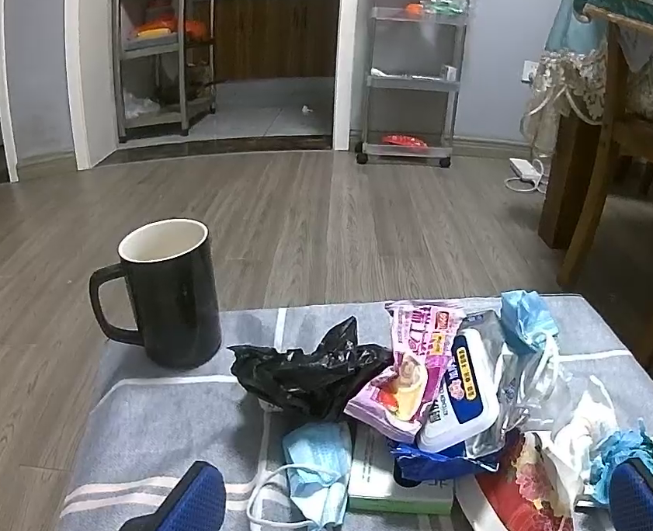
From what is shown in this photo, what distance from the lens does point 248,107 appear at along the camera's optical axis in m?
2.814

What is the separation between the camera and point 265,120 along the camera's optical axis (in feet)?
8.027

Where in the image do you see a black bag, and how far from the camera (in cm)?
(307,372), 30.5 cm

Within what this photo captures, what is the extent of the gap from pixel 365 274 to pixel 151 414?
27.88 inches

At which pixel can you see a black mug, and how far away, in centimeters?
[171, 294], 38.7 centimeters

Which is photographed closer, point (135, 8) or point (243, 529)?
point (243, 529)

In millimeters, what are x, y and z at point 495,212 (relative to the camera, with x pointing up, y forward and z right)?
(167, 1350, 493)

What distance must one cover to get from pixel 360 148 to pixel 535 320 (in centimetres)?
152.2

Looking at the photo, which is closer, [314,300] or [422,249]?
[314,300]

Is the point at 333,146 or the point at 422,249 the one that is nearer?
the point at 422,249

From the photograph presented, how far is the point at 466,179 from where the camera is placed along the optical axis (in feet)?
5.232

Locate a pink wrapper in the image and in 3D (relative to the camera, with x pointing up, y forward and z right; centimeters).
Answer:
[408,364], at (-6.8, 32.2, 5.6)

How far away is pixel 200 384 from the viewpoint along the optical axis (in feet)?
1.338

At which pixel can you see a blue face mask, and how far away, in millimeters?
[319, 477], 292 millimeters

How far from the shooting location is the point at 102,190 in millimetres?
1659

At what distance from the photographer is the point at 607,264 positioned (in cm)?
108.8

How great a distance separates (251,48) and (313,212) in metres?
2.562

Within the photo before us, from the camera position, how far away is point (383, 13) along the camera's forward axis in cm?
150.3

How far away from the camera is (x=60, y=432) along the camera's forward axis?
2.168ft

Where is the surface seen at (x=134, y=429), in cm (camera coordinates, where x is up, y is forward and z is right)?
(-12.8, 35.9, -16.5)

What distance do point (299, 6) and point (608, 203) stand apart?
2.729 m
